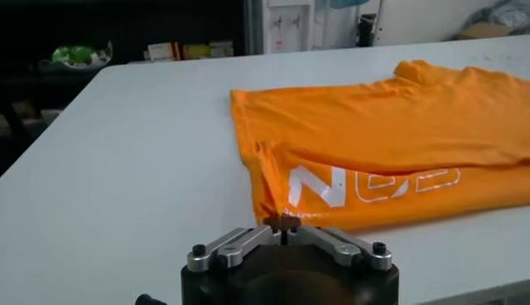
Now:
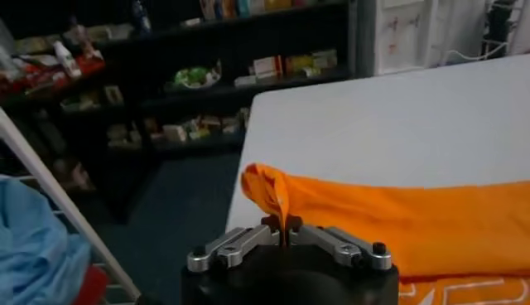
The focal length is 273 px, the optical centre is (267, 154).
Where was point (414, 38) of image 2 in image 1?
[297, 37]
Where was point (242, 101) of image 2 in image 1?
hidden
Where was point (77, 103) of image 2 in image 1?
out of view
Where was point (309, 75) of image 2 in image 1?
hidden
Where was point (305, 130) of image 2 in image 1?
[132, 97]
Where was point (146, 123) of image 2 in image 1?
[17, 107]
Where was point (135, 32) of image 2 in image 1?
out of view
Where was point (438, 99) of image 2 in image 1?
[257, 76]
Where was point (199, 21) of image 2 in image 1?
out of view
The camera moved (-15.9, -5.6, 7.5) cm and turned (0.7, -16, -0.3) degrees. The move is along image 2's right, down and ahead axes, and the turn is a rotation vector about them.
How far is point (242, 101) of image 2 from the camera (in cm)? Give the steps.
In image 1: hidden, so can't triangulate
Depth ≈ 198.7 cm
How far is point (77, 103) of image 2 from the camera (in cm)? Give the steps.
In image 1: out of view, so can't triangulate
Depth ≈ 196.1 cm
